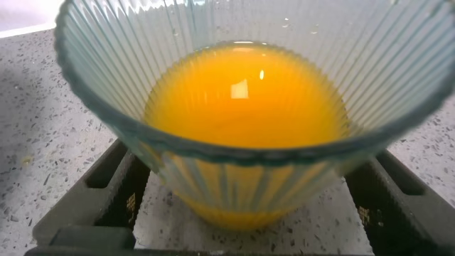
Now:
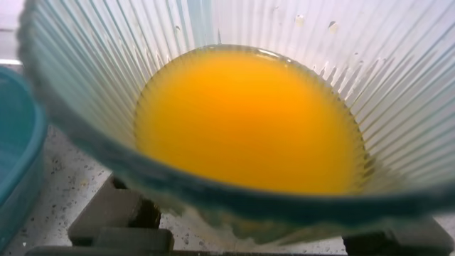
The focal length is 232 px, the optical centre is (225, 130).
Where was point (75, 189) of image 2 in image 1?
[17, 169]
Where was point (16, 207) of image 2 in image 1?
out of view
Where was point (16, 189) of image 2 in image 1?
out of view
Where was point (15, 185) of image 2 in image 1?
out of view
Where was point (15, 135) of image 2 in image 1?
out of view
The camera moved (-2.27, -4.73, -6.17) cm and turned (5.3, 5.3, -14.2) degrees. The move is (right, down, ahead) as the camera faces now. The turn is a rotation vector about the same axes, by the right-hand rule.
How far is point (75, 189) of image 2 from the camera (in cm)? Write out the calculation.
Same point in image 1: (17, 169)
Lens distortion: small
Corrected for the turn = (17, 169) rotated by (-5.3, -5.3, 14.2) degrees = (-34, 135)
Shift in x = -34 - 75 = -109 px
Pixels from centre = -34 - 225 = -259 px
Depth = (focal length * move right - pixels from centre * move ahead) / shift = (232 * (-2.27) - (-259) * (-6.17)) / (-109) = (-526.64 - 1598.03) / (-109) = -2124.67 / (-109) = 19.5 cm
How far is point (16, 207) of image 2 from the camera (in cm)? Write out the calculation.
Same point in image 1: out of view, so can't triangulate
Estimated depth: about 14.0 cm
